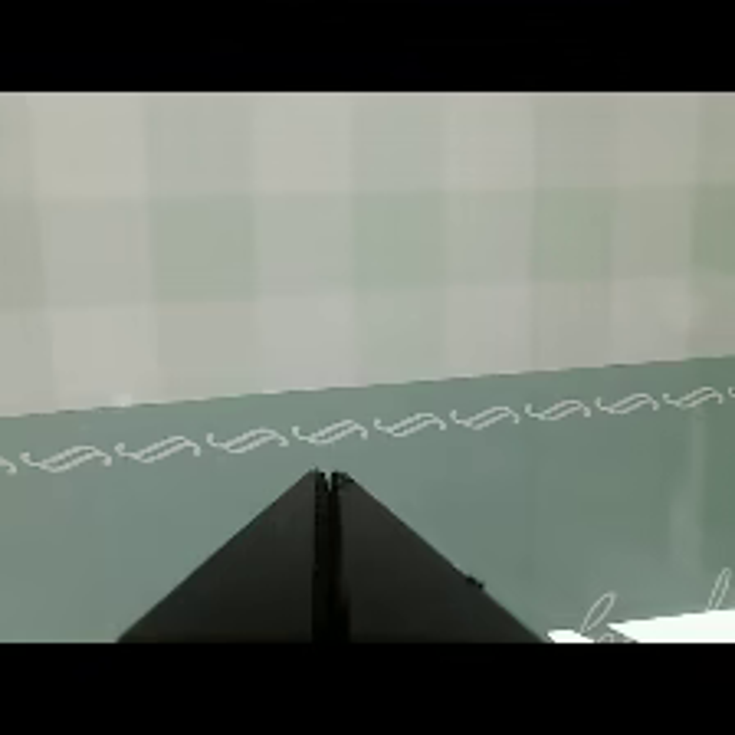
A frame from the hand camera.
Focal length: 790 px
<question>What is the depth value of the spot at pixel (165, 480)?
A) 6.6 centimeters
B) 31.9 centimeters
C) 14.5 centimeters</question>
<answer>B</answer>
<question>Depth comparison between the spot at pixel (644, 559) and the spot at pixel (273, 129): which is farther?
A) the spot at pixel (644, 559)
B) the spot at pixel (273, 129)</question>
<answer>A</answer>
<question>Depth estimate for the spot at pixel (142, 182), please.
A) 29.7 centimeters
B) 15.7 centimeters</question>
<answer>A</answer>
